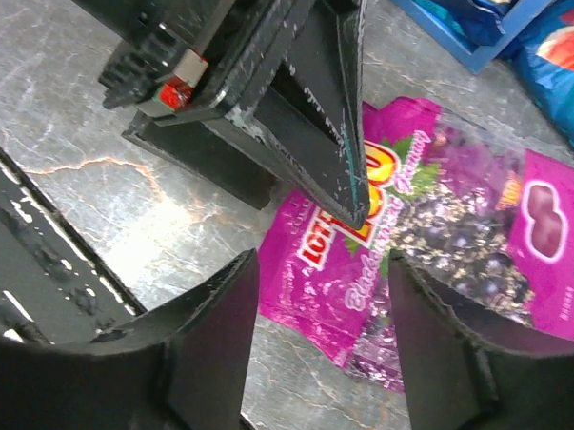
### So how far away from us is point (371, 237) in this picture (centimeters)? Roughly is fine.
About 19 cm from the camera.

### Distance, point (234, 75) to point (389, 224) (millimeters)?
Roughly 110 mm in a straight line.

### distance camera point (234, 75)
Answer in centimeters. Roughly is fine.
Roughly 11 cm from the viewpoint.

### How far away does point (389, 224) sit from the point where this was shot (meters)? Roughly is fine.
Roughly 0.19 m.

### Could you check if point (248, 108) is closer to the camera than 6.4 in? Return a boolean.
true

